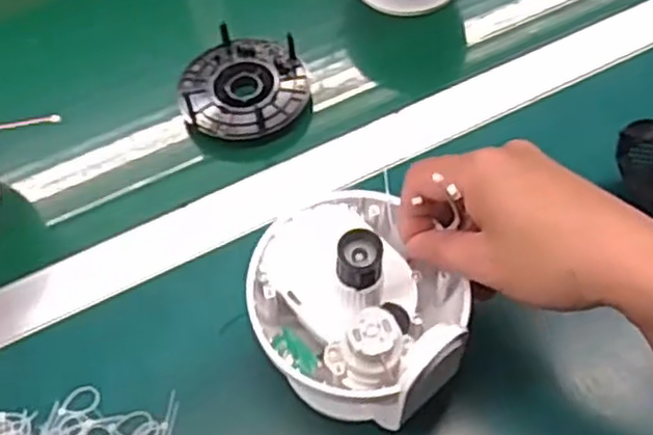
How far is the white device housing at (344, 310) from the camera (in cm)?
39.4
